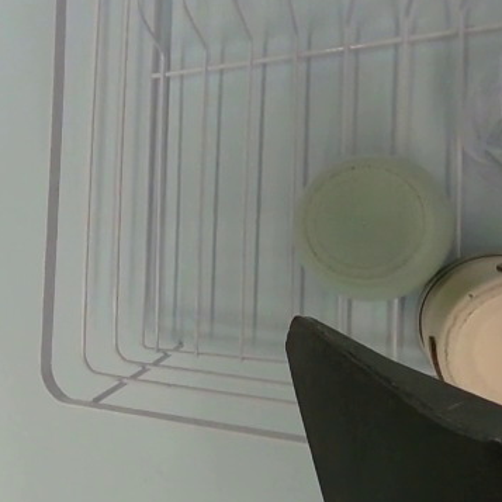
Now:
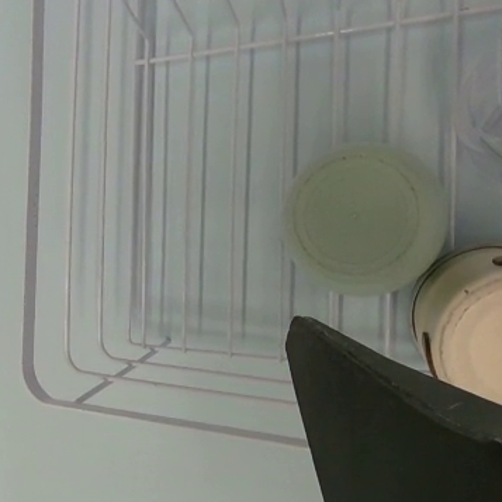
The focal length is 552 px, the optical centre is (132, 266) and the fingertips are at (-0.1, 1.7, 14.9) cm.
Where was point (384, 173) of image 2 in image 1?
[391, 183]
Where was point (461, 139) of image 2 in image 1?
[467, 151]
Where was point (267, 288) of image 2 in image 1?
[278, 294]
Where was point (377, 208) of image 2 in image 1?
[384, 216]
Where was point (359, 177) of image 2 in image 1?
[367, 186]
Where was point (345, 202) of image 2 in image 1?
[353, 210]
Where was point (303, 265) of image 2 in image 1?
[312, 270]
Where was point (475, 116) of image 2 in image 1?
[480, 128]
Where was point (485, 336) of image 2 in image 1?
[489, 339]
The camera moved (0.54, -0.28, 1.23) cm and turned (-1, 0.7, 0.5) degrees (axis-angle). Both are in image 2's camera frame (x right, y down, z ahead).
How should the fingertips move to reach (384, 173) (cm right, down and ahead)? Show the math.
Same point in image 1: (391, 183)
Lens distortion: small
Corrected for the turn = (391, 183) rotated by (1, -0.7, -0.5) degrees = (383, 171)
Disparity in y = 171 - 173 = -2 px, too small to triangulate
Estimated depth ≈ 20.2 cm
Right of the camera = (x - centre x) · depth / focal length = (384 - 132) · 20.2 / 552 = 9.2 cm
Down from the camera = (y - centre y) · depth / focal length = (173 - 266) · 20.2 / 552 = -3.4 cm
From the fingertips = (right, down, depth) - fingertips = (9.2, -3.4, 20.2) - (-0.1, 1.7, 14.9) = (9.3, -5.1, 5.3) cm
Between the fingers? no
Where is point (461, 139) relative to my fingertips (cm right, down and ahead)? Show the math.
Same point in image 1: (467, 151)
Lens distortion: small
Corrected for the turn = (467, 151) rotated by (1, -0.7, -0.5) degrees = (458, 139)
Disparity in x = 458 - 461 = -3 px, too small to triangulate
Estimated depth ≈ 27.8 cm
Right of the camera ≈ 16.8 cm
Down from the camera ≈ -6.4 cm
From the fingertips = (right, down, depth) - fingertips = (16.8, -6.4, 27.8) - (-0.1, 1.7, 14.9) = (16.9, -8.1, 12.9) cm
Between the fingers? no
